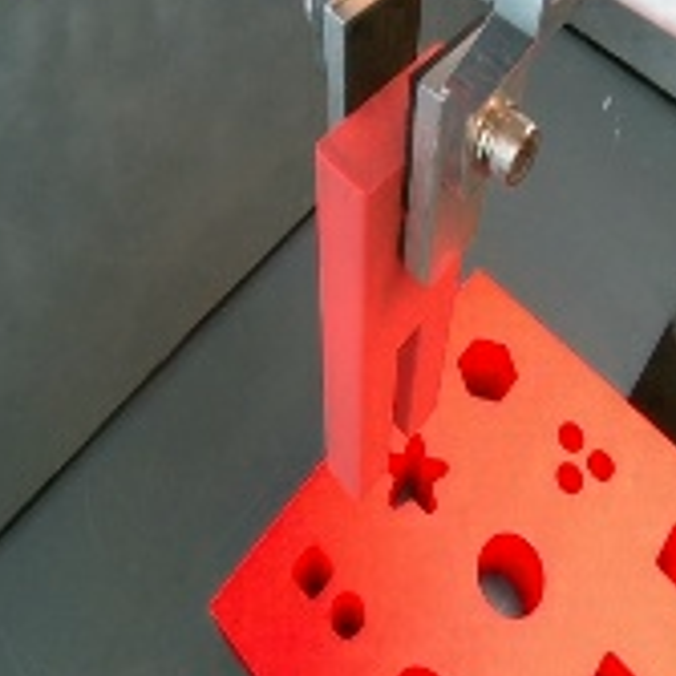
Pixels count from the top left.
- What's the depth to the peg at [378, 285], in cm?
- Depth: 14.5 cm.
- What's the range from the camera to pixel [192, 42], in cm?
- That's 42.3 cm.
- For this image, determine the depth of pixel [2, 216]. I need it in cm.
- Around 34.2 cm.
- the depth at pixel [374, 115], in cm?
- Estimated at 13.3 cm.
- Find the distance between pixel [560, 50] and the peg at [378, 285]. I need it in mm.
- Somewhere around 521 mm.
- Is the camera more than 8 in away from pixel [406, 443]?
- yes
